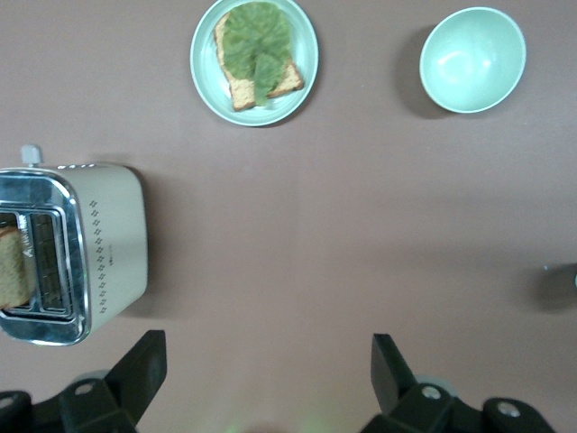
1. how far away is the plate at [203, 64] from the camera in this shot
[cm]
55.3 centimetres.
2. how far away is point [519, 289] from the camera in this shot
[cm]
57.6 centimetres.
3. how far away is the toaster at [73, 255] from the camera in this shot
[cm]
46.3 centimetres.
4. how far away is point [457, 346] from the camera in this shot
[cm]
60.7 centimetres.
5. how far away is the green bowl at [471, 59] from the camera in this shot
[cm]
50.8 centimetres.
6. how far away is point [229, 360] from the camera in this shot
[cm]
66.6 centimetres.
